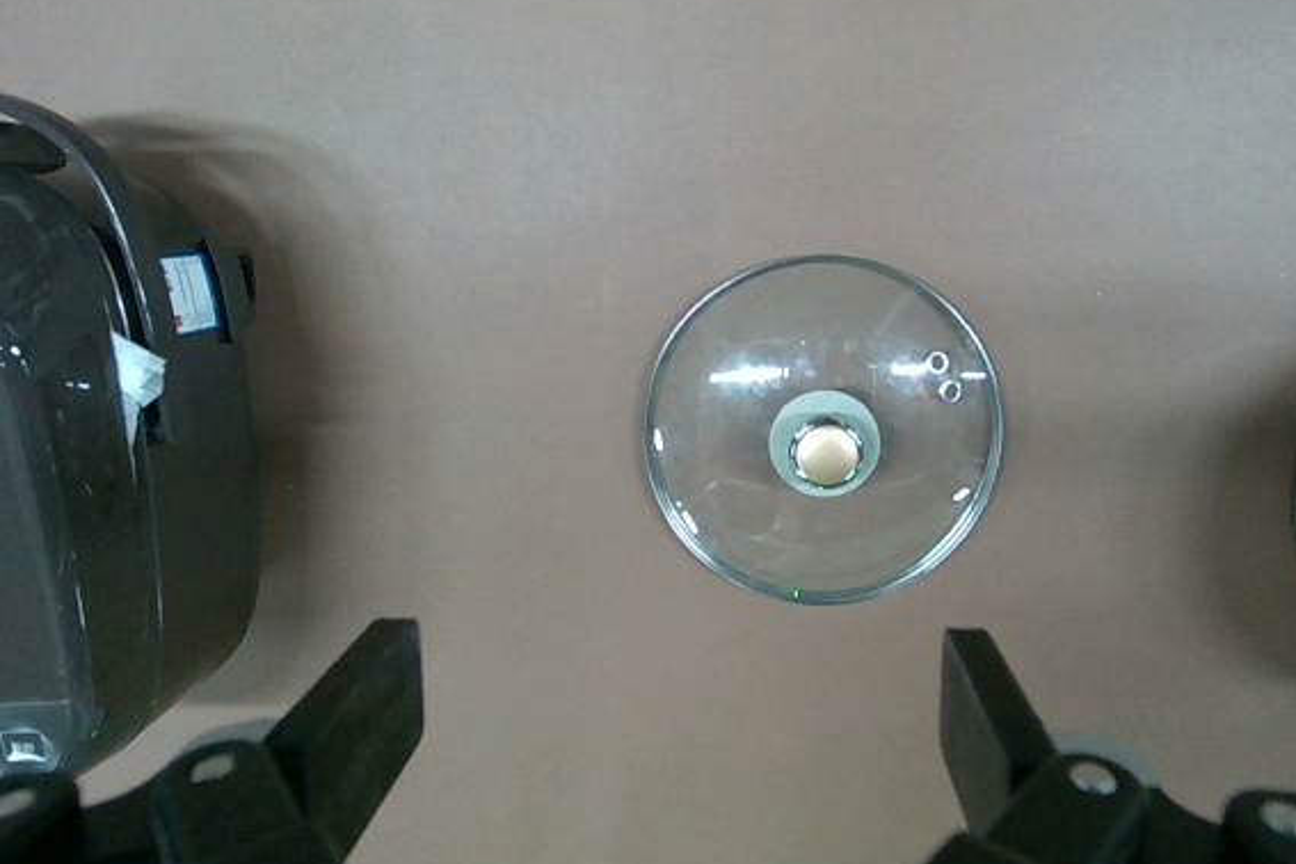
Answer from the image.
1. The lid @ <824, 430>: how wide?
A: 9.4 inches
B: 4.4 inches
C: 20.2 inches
A
